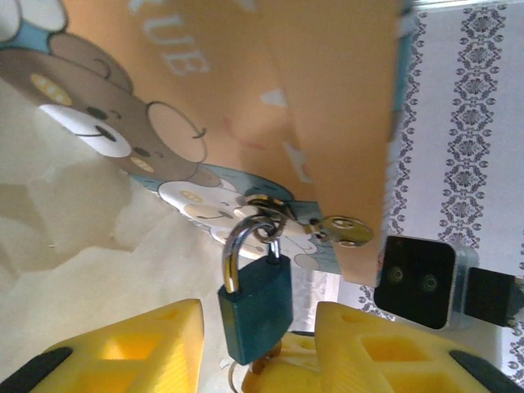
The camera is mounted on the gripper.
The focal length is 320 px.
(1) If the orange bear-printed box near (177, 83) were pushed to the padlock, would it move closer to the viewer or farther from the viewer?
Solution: Farther.
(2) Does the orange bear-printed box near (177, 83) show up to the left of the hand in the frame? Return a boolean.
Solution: True
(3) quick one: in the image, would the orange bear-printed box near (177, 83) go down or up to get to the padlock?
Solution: Down.
